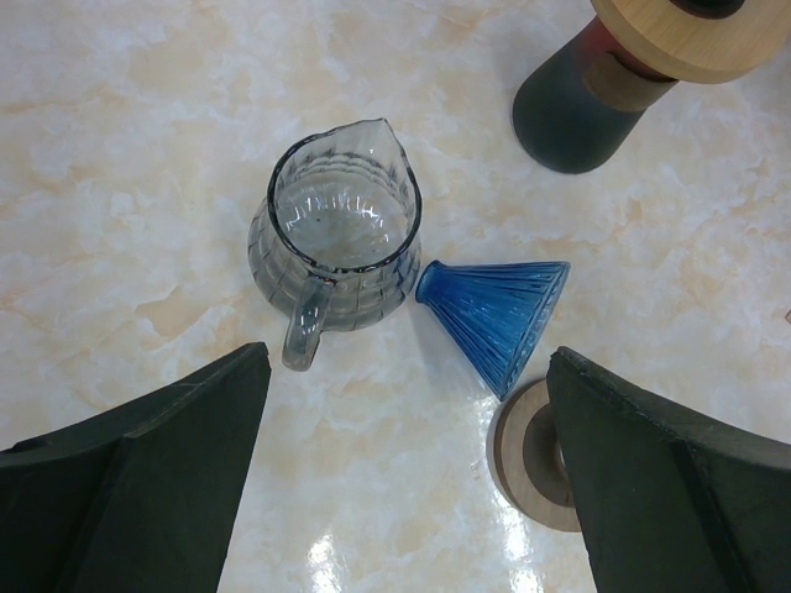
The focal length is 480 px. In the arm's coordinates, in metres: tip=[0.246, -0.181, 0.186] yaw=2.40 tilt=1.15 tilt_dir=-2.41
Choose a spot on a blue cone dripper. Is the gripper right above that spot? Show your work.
Blue cone dripper: at (492, 309)
Where the gripper would land: (349, 395)
Gap right in the image ≈ 0.076 m
Gap up in the image ≈ 0.046 m
Image right, in the arm's axes = (cos(yaw), sin(yaw)) = (cos(2.40), sin(2.40)) = (-0.737, 0.675)
Image up, in the arm's axes = (-sin(yaw), cos(yaw)) = (-0.675, -0.737)
Move = gap right × image right + gap up × image up = 0.076 × (-0.737, 0.675) + 0.046 × (-0.675, -0.737) = (-0.087, 0.017) m
Goal = tip + move = (0.246, -0.181) + (-0.087, 0.017) = (0.159, -0.164) m
Length of the move = √((-0.087)² + 0.017²) = 0.089 m
Lined up (within 0.02 m)? 0.089 ≥ 0.02, so no
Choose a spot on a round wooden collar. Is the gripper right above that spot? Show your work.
Round wooden collar: at (690, 48)
Where the gripper would land: (349, 395)
Gap right in the image ≈ 0.150 m
Gap up in the image ≈ 0.163 m
Image right, in the arm's axes = (cos(yaw), sin(yaw)) = (cos(2.40), sin(2.40)) = (-0.737, 0.675)
Image up, in the arm's axes = (-sin(yaw), cos(yaw)) = (-0.675, -0.737)
Move = gap right × image right + gap up × image up = 0.150 × (-0.737, 0.675) + 0.163 × (-0.675, -0.737) = (-0.221, -0.019) m
Goal = tip + move = (0.246, -0.181) + (-0.221, -0.019) = (0.025, -0.200) m
Length of the move = √((-0.221)² + (-0.019)²) = 0.222 m
Lined up (within 0.02 m)? 0.222 ≥ 0.02, so no
